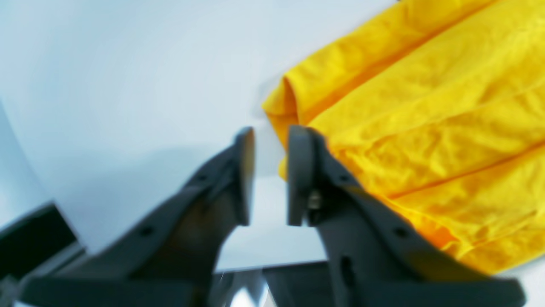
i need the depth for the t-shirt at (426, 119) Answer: 0.163 m
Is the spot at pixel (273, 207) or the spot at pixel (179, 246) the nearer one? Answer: the spot at pixel (179, 246)
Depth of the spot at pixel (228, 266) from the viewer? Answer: 0.284 m
